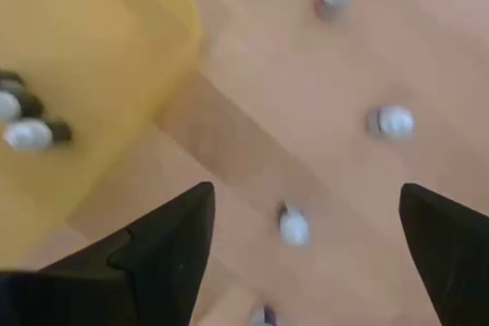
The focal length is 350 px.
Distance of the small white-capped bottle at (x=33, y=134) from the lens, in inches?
7.9 in.
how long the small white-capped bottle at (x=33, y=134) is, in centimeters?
4.4 cm.
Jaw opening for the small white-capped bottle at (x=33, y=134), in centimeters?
1.9 cm.
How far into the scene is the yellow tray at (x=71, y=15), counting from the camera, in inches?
9.3 in.
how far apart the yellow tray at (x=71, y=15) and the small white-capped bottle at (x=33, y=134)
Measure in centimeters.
8.8 cm.
